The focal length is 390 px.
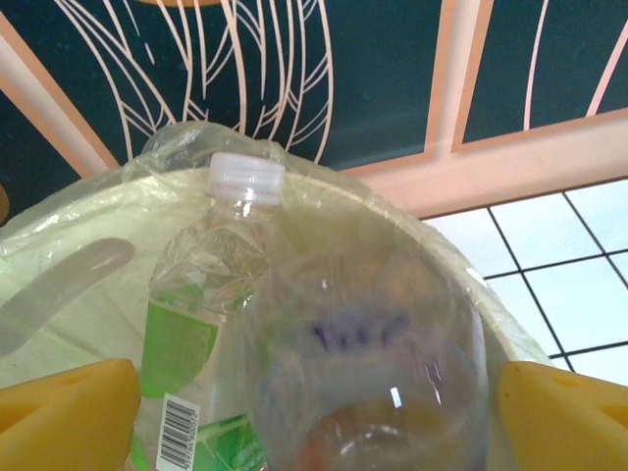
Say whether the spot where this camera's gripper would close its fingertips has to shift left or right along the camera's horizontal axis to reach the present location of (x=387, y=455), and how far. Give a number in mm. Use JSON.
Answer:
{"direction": "right", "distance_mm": 18}

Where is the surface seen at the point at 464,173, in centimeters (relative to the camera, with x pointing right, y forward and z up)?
(18.3, 46.3, 7.7)

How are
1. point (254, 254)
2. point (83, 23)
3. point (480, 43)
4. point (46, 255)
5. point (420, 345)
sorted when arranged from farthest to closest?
1. point (480, 43)
2. point (83, 23)
3. point (46, 255)
4. point (254, 254)
5. point (420, 345)

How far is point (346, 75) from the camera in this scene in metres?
0.34

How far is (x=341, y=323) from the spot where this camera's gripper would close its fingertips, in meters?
0.03

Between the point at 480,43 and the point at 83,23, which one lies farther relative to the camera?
the point at 480,43

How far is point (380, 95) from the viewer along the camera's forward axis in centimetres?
35.9

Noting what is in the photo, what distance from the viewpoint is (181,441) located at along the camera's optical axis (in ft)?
0.49

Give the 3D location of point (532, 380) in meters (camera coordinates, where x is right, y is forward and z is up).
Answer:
(0.046, 0.080, -0.030)

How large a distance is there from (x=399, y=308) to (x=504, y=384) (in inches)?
1.49

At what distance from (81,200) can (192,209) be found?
0.05 m

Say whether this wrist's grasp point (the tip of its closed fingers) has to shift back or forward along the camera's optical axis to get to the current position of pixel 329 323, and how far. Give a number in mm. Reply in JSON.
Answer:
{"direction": "forward", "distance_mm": 28}

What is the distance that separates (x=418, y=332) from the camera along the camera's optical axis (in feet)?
0.38

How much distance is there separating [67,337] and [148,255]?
70 mm

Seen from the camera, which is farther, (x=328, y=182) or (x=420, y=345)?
(x=328, y=182)

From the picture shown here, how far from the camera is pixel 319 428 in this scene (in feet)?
0.35

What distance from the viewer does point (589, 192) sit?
0.50m

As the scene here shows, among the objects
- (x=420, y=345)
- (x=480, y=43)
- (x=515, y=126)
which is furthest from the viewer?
(x=515, y=126)

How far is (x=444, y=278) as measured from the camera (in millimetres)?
135

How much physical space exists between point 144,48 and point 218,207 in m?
0.20

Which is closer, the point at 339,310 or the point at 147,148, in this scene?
the point at 339,310

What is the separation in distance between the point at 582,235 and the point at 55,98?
568 mm

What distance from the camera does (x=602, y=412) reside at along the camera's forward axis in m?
0.07

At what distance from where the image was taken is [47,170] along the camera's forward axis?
36.7cm

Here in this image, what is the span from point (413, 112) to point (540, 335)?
26.9 cm

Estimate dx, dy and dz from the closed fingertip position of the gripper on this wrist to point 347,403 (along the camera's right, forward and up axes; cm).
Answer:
(0.9, 1.5, -1.2)

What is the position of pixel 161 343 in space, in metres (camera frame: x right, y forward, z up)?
(-0.059, 0.152, -0.042)
